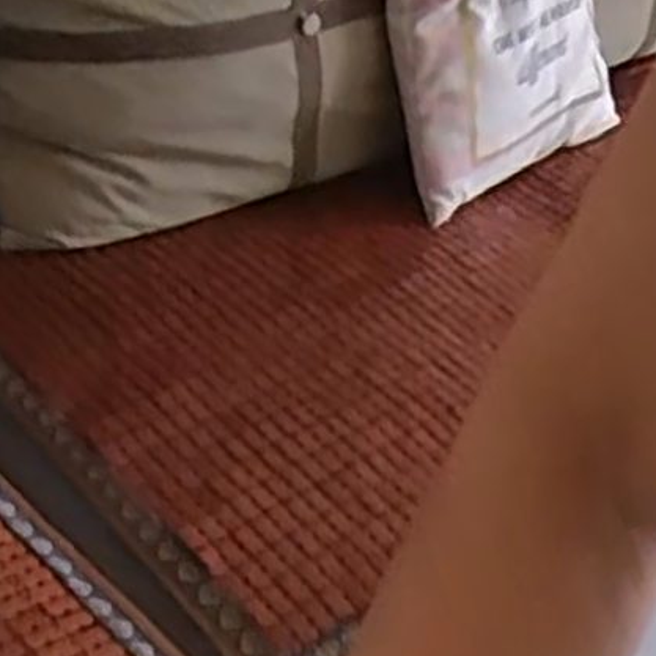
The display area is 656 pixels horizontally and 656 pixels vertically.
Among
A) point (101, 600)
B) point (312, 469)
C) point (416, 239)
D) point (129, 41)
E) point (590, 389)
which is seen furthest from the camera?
point (416, 239)

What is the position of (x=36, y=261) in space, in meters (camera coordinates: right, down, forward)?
(-0.303, -0.069, 1.286)

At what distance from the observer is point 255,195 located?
1.391 metres

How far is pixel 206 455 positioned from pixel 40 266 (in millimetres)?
328

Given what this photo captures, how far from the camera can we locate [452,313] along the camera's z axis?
1.288 m

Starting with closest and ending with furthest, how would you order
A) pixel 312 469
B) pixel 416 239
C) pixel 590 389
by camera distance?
1. pixel 590 389
2. pixel 312 469
3. pixel 416 239

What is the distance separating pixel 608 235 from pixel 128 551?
758 mm

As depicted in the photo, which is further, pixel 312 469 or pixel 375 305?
pixel 375 305

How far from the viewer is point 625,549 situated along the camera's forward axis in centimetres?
33.9

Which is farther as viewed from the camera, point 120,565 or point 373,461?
point 373,461

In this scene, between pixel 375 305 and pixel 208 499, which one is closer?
pixel 208 499

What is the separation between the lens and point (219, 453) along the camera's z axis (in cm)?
108.7

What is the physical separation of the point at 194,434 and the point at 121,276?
0.838 feet

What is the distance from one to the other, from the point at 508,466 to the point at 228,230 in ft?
3.439

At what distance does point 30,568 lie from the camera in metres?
0.975

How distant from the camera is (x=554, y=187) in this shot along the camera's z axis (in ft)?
5.043

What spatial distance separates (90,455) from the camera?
42.57 inches

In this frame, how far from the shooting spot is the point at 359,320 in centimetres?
125.7

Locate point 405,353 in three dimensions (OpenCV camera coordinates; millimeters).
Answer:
(76, 25, 1219)

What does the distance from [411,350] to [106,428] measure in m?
0.313

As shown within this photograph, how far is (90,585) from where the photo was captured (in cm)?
97.6

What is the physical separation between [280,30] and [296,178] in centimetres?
18.4

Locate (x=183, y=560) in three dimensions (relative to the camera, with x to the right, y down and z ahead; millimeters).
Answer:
(-117, 189, 1004)
